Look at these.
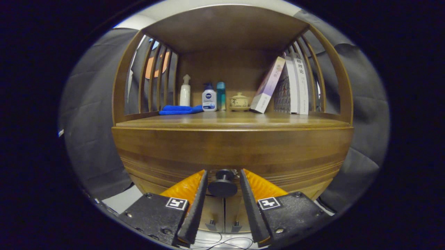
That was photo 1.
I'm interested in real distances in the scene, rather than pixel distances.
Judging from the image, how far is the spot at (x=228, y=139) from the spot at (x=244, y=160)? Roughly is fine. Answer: Approx. 39 mm
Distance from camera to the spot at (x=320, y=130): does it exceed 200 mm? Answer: No
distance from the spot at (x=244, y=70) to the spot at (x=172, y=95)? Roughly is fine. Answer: Approx. 358 mm
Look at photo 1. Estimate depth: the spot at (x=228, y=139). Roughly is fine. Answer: Approx. 136 mm
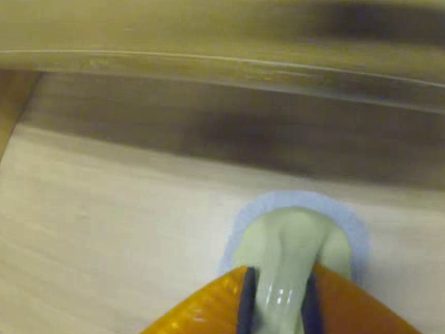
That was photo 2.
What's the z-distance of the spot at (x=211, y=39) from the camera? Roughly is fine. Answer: Approx. 87 mm
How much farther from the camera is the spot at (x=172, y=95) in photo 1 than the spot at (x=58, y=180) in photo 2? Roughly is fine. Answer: 243 mm
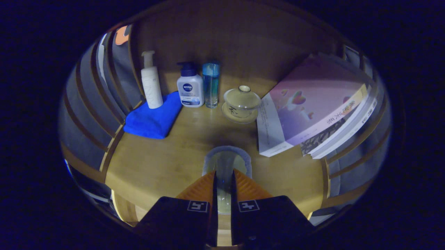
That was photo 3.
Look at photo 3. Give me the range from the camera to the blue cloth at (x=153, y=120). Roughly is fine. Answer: Approx. 218 mm
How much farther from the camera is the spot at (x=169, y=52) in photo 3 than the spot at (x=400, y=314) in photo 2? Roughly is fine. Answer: 23 mm
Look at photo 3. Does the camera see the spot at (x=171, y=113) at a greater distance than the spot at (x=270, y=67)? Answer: Yes
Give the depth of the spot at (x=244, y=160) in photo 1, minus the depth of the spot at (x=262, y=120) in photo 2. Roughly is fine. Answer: -69 mm
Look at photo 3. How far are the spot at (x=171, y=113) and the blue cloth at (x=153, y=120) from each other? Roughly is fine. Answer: Approx. 49 mm
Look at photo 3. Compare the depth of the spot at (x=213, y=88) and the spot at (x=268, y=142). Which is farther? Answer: The spot at (x=213, y=88)
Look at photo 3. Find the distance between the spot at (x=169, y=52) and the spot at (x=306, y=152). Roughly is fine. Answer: Approx. 412 mm
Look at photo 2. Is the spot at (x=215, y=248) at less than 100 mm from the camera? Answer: No
